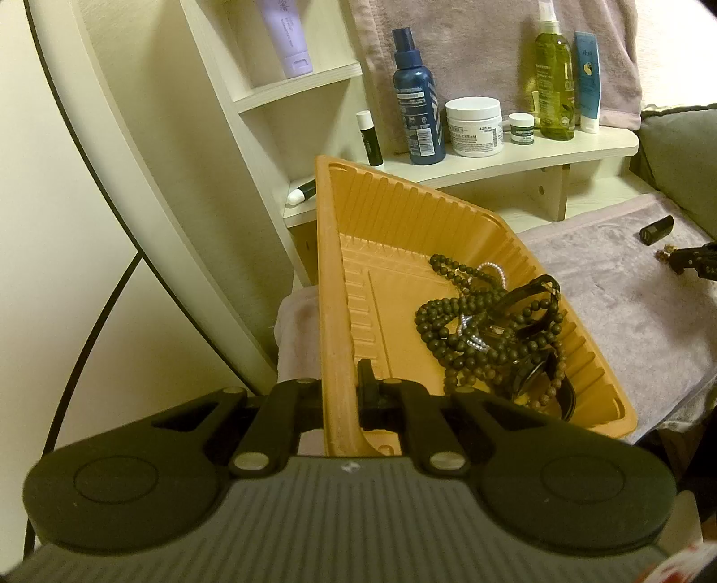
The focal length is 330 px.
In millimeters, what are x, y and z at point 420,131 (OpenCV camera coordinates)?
(71, -157, 308)

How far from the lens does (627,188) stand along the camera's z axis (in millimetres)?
371

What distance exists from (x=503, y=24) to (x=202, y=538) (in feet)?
1.459

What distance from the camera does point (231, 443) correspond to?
0.074 meters

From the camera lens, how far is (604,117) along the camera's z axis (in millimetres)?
318

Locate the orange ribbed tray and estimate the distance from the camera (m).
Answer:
(330, 269), 0.156 m

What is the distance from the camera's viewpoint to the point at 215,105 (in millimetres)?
322

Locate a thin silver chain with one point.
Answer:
[476,343]

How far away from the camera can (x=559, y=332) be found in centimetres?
20.9

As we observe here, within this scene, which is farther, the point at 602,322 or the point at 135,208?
the point at 135,208

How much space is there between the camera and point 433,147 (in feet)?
1.042

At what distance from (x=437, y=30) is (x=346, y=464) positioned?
0.383 meters

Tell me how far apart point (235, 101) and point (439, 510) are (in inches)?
12.06

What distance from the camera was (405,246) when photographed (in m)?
0.324

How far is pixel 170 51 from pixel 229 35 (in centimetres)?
8.4

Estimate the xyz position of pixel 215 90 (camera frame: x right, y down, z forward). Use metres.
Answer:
(-0.115, -0.168, 0.234)

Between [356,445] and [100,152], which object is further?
[100,152]

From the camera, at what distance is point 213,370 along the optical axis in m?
0.492

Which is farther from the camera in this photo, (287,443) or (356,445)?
(356,445)
